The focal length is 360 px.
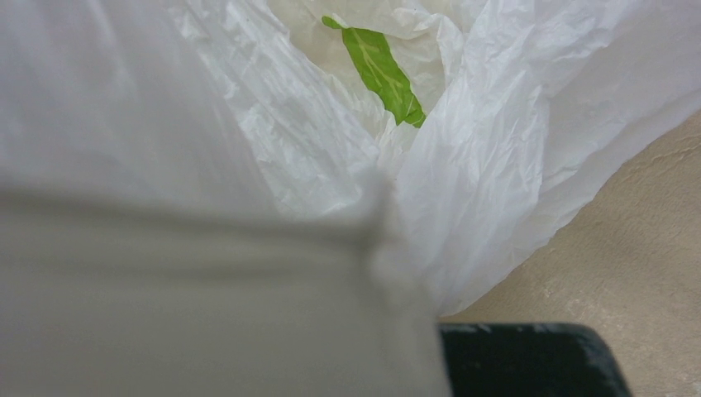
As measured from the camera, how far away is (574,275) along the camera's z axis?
16.9 cm

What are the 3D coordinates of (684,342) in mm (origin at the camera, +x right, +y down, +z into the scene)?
(139, 59, 151)

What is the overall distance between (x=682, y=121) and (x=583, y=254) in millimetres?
76

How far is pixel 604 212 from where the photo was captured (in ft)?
0.56

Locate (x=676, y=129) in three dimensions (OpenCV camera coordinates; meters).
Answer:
(0.149, -0.035, 0.166)

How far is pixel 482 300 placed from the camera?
0.593 feet

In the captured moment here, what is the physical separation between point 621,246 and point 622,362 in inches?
2.01

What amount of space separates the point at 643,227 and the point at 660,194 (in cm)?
1.7

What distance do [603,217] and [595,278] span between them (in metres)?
0.03

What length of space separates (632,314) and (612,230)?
38 mm

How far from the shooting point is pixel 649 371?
153 millimetres

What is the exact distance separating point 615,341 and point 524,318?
0.124 ft

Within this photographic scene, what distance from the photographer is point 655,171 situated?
0.17 meters

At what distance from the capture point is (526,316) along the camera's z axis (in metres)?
0.17

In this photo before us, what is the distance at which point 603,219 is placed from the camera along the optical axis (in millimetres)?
169

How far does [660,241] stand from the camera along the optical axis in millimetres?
160

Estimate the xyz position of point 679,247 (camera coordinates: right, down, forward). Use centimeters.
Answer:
(14.3, 2.0, 15.7)

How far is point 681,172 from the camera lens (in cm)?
16.2
